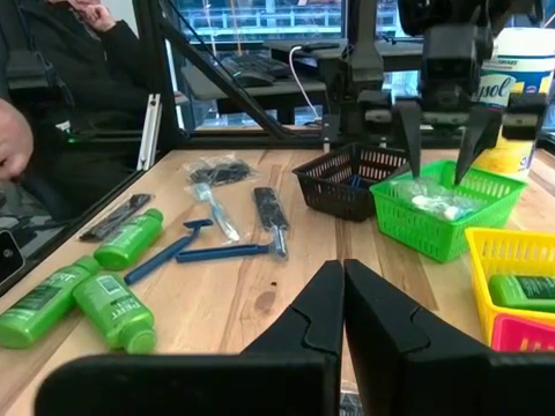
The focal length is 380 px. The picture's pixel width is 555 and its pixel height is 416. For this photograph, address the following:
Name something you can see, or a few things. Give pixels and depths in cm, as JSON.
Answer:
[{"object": "green basket", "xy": [442, 222], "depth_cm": 33.9}]

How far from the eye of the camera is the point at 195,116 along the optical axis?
0.999 m

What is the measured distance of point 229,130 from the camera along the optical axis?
0.814m

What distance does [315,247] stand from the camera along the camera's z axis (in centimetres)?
41.4

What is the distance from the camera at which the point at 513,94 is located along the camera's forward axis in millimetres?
339

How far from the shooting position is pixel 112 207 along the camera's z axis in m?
0.536

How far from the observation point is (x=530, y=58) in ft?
1.531

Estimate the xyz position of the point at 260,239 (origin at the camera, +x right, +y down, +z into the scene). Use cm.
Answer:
(-1.8, 3.6, 43.5)

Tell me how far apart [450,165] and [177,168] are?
441 millimetres

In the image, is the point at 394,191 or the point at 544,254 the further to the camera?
the point at 394,191

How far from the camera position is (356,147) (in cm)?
58.6

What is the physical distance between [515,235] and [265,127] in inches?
20.85

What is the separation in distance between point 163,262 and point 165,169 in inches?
11.68

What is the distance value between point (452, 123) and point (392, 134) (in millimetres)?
64

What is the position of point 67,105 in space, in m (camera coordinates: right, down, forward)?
(-0.415, -0.204, 0.789)

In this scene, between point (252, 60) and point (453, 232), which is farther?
point (252, 60)

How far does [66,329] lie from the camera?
1.071 feet

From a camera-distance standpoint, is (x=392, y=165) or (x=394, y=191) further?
(x=392, y=165)
